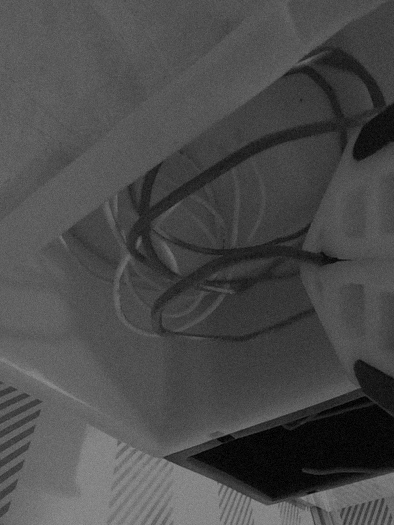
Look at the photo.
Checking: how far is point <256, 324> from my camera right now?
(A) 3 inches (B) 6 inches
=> B
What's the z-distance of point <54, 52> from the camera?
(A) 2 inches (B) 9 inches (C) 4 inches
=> C
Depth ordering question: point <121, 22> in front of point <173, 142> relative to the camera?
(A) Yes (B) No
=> B
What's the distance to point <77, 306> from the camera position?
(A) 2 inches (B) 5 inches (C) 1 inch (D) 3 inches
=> B
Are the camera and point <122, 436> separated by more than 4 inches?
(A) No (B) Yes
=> B
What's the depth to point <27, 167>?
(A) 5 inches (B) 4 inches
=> A
